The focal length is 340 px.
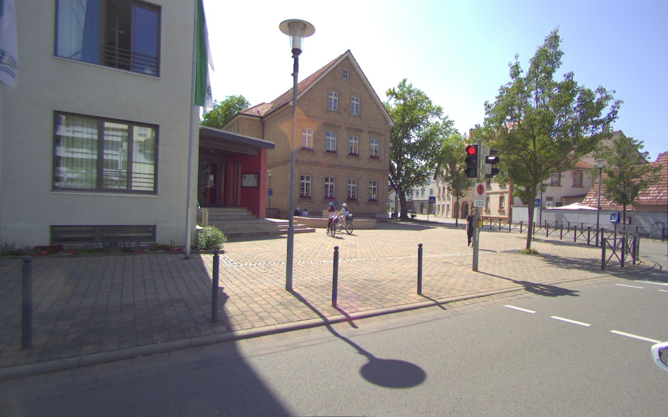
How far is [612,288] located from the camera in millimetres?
6978

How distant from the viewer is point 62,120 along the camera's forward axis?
907cm

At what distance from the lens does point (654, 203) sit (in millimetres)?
30599

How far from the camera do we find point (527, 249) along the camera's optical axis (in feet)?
43.7

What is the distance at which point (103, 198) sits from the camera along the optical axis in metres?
9.19

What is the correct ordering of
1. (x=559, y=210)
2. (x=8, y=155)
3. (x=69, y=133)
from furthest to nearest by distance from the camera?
1. (x=559, y=210)
2. (x=69, y=133)
3. (x=8, y=155)

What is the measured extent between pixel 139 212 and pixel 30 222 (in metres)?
2.33

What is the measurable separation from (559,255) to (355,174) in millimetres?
22648

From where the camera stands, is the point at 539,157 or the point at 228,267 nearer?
the point at 228,267

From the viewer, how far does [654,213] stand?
88.7 ft

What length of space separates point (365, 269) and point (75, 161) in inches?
325

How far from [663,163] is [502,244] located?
29.0 meters

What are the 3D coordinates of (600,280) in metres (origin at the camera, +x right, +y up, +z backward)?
(6.25, -1.59, -8.11)

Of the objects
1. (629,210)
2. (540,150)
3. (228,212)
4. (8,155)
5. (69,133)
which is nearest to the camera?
(8,155)

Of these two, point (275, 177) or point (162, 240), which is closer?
point (162, 240)

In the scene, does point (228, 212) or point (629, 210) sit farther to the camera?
point (629, 210)

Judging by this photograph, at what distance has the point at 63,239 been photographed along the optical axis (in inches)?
349

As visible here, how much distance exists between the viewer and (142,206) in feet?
31.7

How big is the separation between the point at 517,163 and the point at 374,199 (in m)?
21.9

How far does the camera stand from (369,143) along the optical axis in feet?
124

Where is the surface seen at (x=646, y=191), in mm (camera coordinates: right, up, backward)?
(28602, 1733, -31654)

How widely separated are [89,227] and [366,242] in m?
8.90

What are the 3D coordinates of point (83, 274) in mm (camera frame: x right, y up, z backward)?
(-4580, -1108, -6191)
